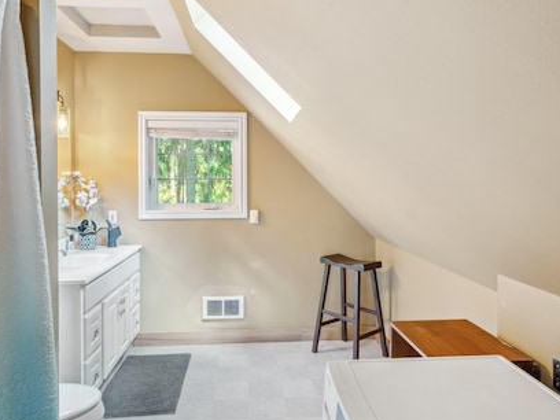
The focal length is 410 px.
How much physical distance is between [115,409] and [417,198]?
2220mm

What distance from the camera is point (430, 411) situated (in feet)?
3.31

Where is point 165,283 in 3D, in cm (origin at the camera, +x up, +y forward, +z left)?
(-64, 351, 99)

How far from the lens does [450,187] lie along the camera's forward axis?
1.37m

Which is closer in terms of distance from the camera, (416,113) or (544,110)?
(544,110)

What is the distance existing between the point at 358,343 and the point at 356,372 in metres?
2.11

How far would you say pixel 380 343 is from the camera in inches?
131

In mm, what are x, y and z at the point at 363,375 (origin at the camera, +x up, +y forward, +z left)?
(-481, 1182, -241)

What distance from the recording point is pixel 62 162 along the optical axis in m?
3.27

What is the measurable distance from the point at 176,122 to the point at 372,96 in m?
2.57

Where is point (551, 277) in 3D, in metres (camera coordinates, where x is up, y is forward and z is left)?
(-0.23, 1.40, -0.93)

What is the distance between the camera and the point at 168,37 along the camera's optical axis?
3084 mm

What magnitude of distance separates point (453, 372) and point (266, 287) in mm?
2460

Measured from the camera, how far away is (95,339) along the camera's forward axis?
2.48m

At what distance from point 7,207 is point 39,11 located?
664mm

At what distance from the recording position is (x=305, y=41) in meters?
1.27

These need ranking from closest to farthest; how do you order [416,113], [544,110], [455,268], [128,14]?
[544,110], [416,113], [455,268], [128,14]

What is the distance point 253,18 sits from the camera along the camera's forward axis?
58.6 inches

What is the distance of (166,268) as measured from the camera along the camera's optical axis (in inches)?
138

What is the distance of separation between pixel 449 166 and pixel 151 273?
9.40 feet

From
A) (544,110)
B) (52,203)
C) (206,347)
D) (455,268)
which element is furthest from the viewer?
(206,347)

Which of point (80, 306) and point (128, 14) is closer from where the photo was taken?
point (80, 306)

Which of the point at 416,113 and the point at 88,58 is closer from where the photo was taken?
the point at 416,113
